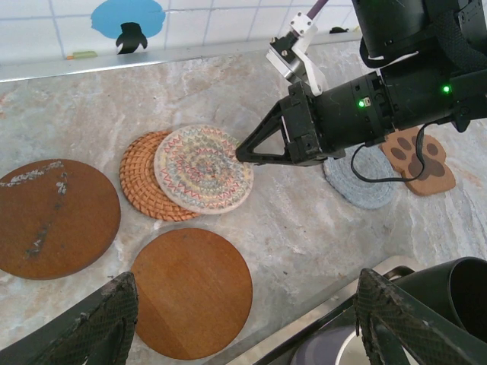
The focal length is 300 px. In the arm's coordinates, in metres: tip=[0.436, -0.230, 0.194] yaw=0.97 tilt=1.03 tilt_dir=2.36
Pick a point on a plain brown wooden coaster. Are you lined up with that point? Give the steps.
Plain brown wooden coaster: at (192, 293)
Where the gripper would land if lowered vertically: (184, 329)
Offset right in the picture ~ 0.004 m
Offset up in the picture ~ 0.028 m
Picture right, in the arm's axes = (cos(yaw), sin(yaw)) = (cos(0.97), sin(0.97)) = (0.565, 0.825)
Picture up, in the arm's axes = (-sin(yaw), cos(yaw)) = (-0.825, 0.565)
Move = offset right * picture right + offset up * picture up = 0.004 * (0.565, 0.825) + 0.028 * (-0.825, 0.565) = (-0.021, 0.019) m
New position = tip + move = (0.436, -0.230) + (-0.021, 0.019) = (0.415, -0.211) m
Distance to move = sqrt((-0.021)**2 + 0.019**2) = 0.028 m
Lined up (within 0.02 m)? 0.028 >= 0.02, so no
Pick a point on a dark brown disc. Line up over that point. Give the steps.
Dark brown disc: at (53, 217)
Where the gripper would land if lowered vertically: (184, 329)
Offset right in the picture ~ -0.120 m
Offset up in the picture ~ 0.084 m
Picture right, in the arm's axes = (cos(yaw), sin(yaw)) = (cos(0.97), sin(0.97)) = (0.565, 0.825)
Picture up, in the arm's axes = (-sin(yaw), cos(yaw)) = (-0.825, 0.565)
Move = offset right * picture right + offset up * picture up = -0.120 * (0.565, 0.825) + 0.084 * (-0.825, 0.565) = (-0.137, -0.052) m
New position = tip + move = (0.436, -0.230) + (-0.137, -0.052) = (0.299, -0.282) m
Distance to move = sqrt((-0.137)**2 + (-0.052)**2) = 0.147 m
Lined up to begin with (within 0.02 m)? 0.147 >= 0.02, so no
